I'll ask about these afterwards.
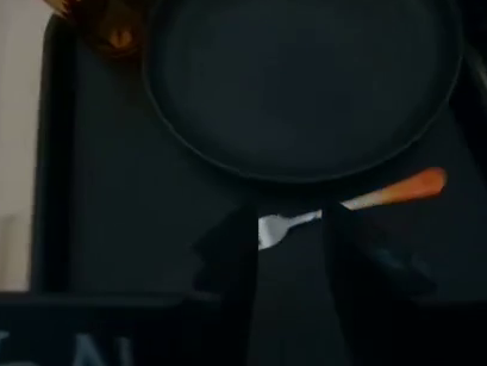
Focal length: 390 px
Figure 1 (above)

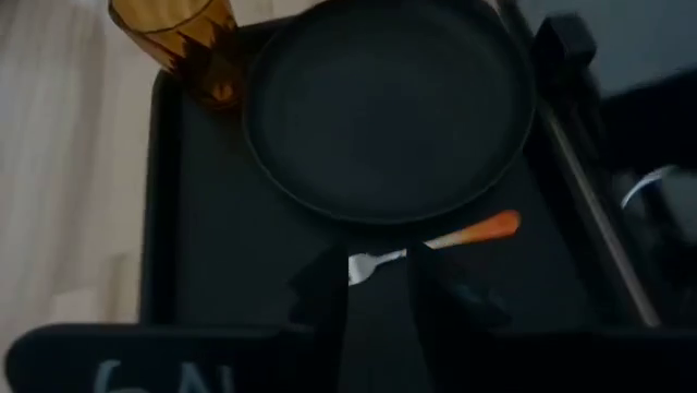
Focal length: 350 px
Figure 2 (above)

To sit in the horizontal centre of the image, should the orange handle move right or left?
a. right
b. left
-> b.
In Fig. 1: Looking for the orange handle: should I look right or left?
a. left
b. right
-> b.
